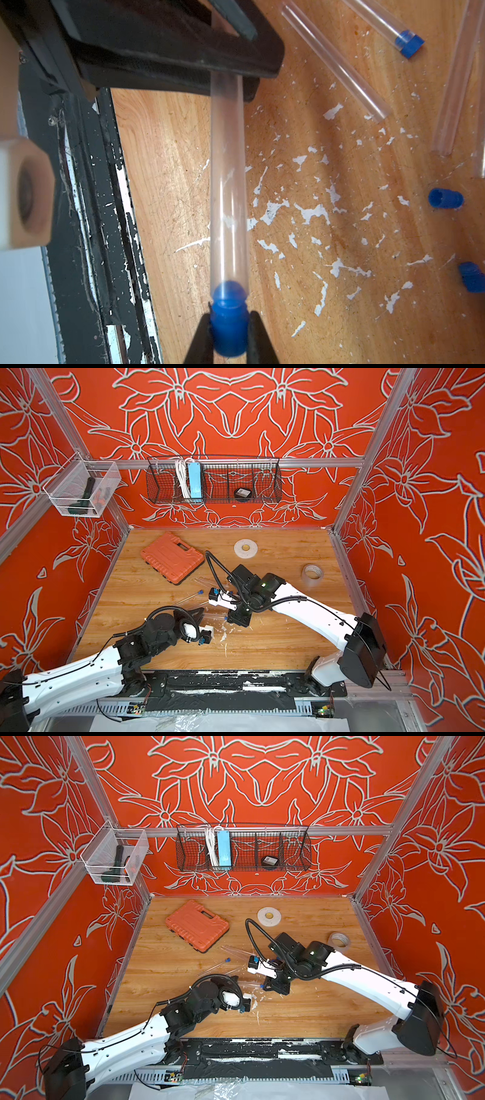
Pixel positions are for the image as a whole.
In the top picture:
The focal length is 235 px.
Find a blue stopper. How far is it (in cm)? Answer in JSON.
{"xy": [230, 330], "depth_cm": 8.4}
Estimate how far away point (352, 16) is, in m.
0.23
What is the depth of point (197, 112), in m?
0.26
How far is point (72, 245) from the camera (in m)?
0.28
